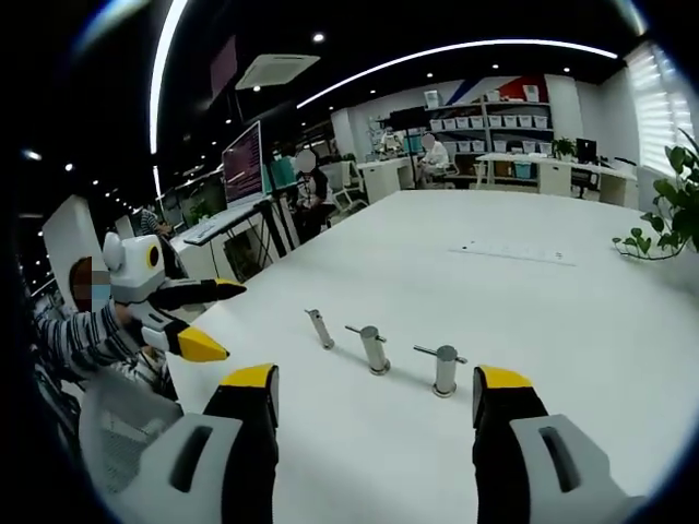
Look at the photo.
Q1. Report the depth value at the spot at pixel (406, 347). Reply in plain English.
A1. The estimated depth of the spot at pixel (406, 347) from the camera is 11.1 inches.

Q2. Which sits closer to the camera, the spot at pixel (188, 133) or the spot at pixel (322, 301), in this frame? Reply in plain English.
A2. Comparing how far the spot at pixel (188, 133) and the spot at pixel (322, 301) are from the camera, the nearer is the spot at pixel (322, 301).

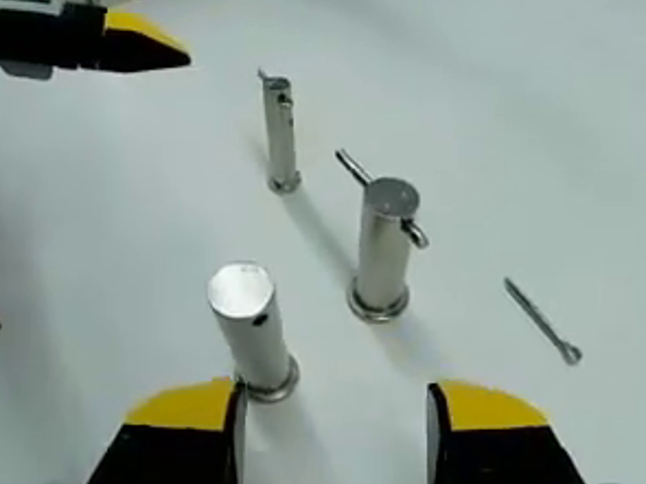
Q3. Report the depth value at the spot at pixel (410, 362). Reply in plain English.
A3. The estimated depth of the spot at pixel (410, 362) from the camera is 7.2 inches.

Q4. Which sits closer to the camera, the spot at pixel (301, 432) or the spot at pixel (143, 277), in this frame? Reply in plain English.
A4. Comparing how far the spot at pixel (301, 432) and the spot at pixel (143, 277) are from the camera, the nearer is the spot at pixel (301, 432).

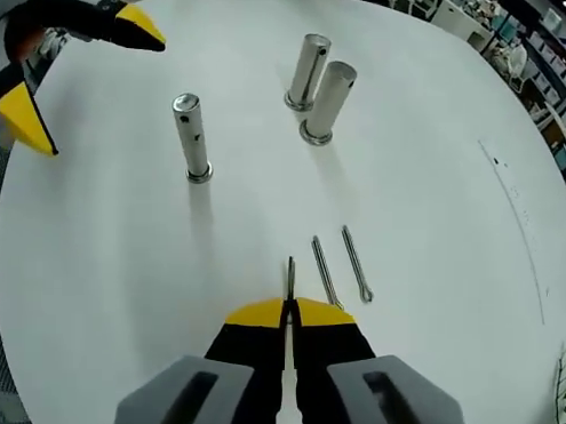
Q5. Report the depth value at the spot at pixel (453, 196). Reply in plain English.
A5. The estimated depth of the spot at pixel (453, 196) from the camera is 7.5 inches.

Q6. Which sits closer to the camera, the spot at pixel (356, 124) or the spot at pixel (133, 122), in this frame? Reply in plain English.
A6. Comparing how far the spot at pixel (356, 124) and the spot at pixel (133, 122) are from the camera, the nearer is the spot at pixel (133, 122).

